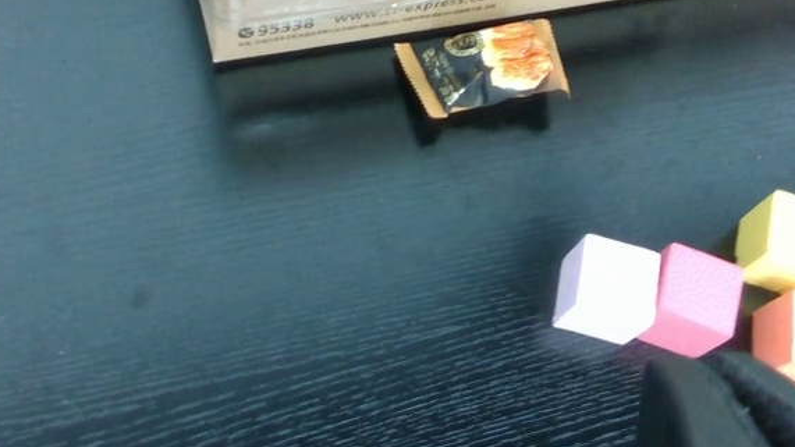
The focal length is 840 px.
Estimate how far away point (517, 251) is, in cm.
42.4
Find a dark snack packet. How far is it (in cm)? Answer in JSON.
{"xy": [476, 68], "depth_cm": 45.0}
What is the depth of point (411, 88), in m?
0.460
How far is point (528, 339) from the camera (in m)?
0.405
